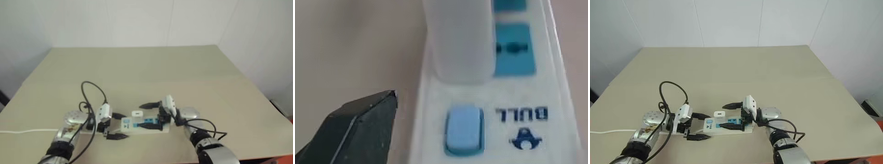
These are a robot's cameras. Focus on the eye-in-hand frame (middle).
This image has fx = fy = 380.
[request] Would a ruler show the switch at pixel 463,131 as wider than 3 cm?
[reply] no
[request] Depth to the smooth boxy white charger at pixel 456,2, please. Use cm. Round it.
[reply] Close to 12 cm.
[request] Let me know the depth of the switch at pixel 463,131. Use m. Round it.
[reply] 0.12 m, roughly.
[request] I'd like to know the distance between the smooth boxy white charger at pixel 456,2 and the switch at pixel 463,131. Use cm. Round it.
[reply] The distance is about 4 cm.
